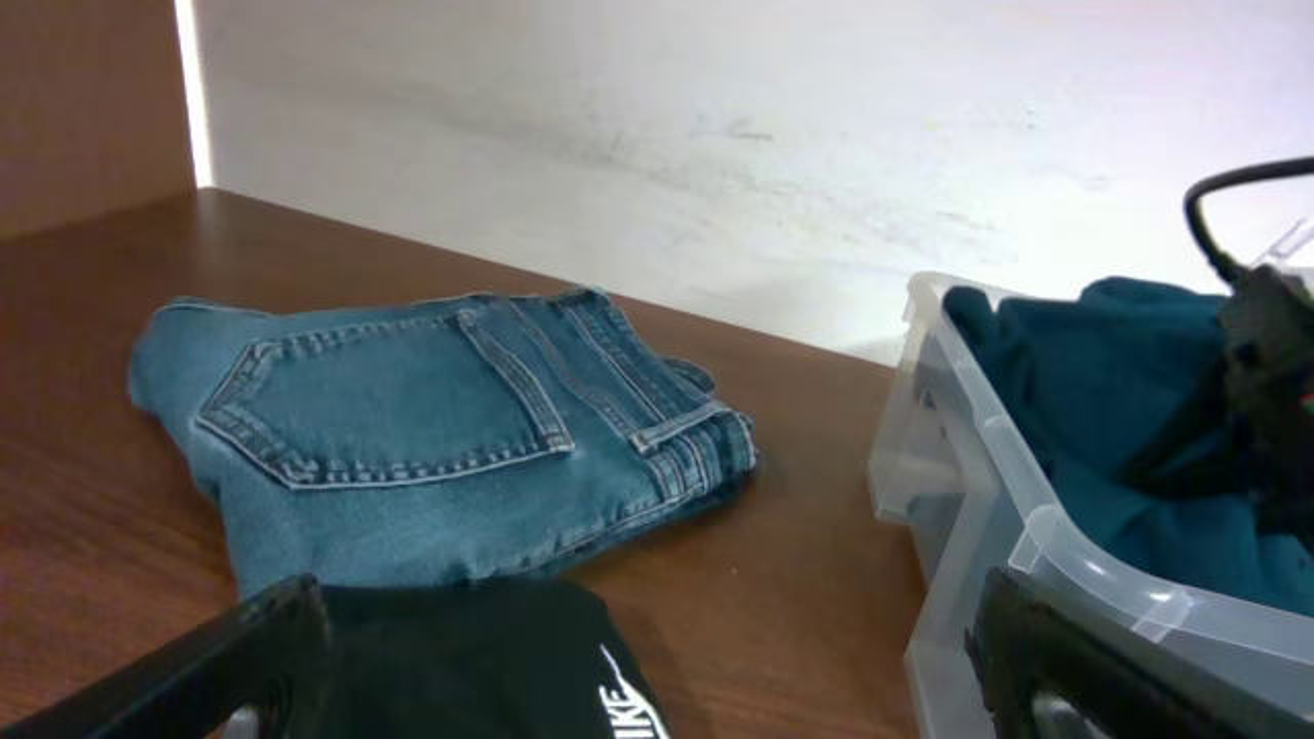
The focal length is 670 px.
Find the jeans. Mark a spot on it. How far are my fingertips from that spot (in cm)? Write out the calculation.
Where the fingertips would meet: pixel (653, 606), depth ≈ 9.5 cm
Jeans: pixel (436, 442), depth ≈ 31.0 cm
Forward = object depth - fingertip depth = 31.0 - 9.5 = 21.5 cm
Right of the fingertips ≈ -10.3 cm
Down from the fingertips ≈ -0.1 cm
Total distance = √(forward² + right² + down²) = √(21.5² + (-10.3)² + (-0.1)²) = 23.8 cm
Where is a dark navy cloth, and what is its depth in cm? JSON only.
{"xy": [1097, 362], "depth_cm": 31.8}
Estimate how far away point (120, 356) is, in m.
0.407
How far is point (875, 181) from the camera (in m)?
0.558
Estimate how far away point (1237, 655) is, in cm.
18.8
